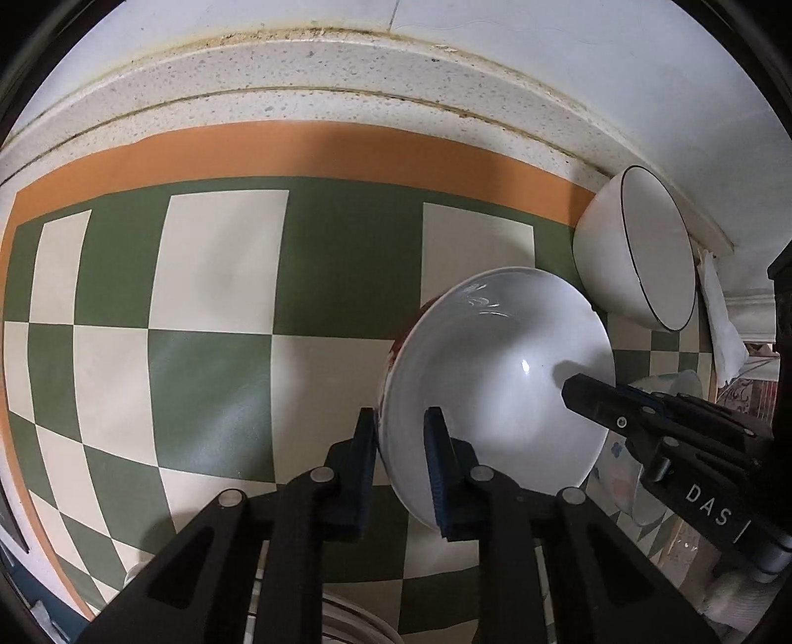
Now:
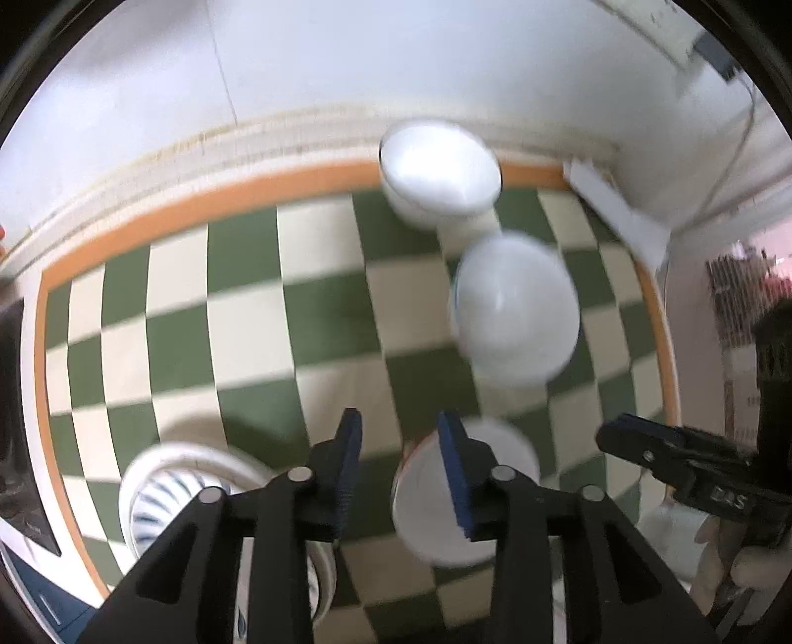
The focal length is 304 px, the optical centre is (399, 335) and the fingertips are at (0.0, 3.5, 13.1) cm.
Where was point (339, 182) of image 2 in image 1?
[518, 198]
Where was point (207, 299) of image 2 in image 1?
[273, 333]
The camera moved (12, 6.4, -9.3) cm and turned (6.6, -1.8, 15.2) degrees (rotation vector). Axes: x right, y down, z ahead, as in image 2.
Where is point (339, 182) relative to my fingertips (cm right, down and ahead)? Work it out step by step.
Match in image 1: (518, 198)
Lens distortion: too large to triangulate
Estimated depth ~ 27.5 cm
Right of the camera ~ -6.1 cm
Down from the camera ~ -15.6 cm
From the fingertips = (right, down, depth) - fingertips = (-6.1, -15.6, 27.5) - (0.0, 3.5, 13.1) = (-6.1, -19.1, 14.4) cm
Is that point where the fingertips would close? no
